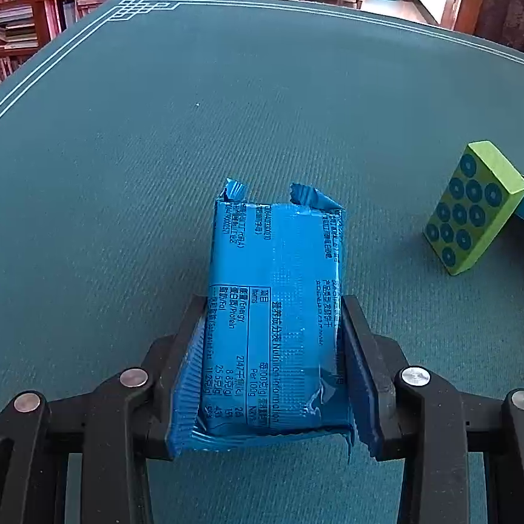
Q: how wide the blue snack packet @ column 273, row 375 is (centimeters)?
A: About 3.9 cm across.
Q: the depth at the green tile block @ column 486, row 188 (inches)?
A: 5.2 in from the camera.
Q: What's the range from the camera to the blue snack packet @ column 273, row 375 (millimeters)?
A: About 95 mm from the camera.
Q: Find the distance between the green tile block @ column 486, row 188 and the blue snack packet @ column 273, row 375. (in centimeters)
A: 10.6 cm
